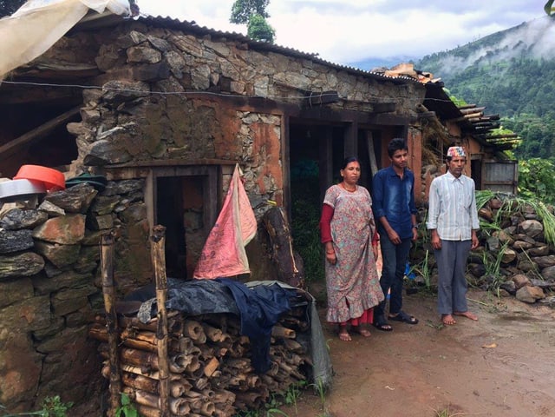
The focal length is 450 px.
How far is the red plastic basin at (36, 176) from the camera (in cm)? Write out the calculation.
Endpoints: (18, 169), (65, 184)
True size ≈ 34.3 cm
Size in pixels = √((65 − 18)² + (184 − 169)²) = 49 px
Distance from the camera = focal length × true size ÷ size in pixels = 450 × 34.3 ÷ 49 = 315.0 cm
